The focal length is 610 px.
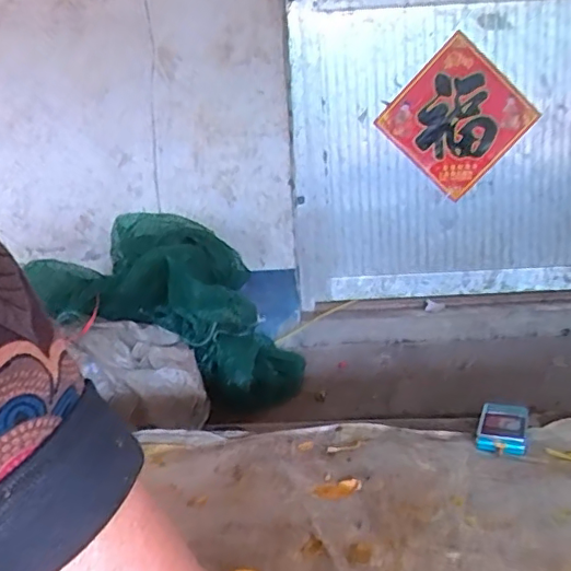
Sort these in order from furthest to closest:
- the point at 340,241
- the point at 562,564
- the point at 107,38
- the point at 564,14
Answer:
1. the point at 340,241
2. the point at 107,38
3. the point at 564,14
4. the point at 562,564

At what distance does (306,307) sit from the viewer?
6.284 feet

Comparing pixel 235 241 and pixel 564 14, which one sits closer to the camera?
pixel 564 14

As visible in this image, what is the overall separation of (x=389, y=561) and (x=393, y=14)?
57.25 inches

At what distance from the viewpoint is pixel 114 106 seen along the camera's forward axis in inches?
67.66

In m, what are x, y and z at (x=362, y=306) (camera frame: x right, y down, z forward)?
(0.234, 0.065, 1.853)

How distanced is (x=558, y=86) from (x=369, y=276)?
741 millimetres

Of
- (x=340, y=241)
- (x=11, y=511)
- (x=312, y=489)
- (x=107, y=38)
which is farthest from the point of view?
(x=340, y=241)

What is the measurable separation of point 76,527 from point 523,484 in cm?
55.5

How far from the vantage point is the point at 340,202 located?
6.101 feet

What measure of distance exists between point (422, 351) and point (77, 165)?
1.151 metres

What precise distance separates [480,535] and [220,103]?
4.613ft

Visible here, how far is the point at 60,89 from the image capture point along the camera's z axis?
1751 mm

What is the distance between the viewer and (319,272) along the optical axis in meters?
1.916

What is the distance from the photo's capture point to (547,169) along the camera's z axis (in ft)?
5.745

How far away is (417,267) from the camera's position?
182.6 cm

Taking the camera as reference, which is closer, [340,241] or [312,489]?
[312,489]

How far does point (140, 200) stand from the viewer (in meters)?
1.778

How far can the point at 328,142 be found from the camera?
1848mm

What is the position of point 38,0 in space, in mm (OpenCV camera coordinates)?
(-677, -782, 1672)

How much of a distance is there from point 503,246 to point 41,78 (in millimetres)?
1433

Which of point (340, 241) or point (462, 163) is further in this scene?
point (340, 241)

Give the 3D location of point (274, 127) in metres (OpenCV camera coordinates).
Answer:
(-0.032, -0.441, 1.702)
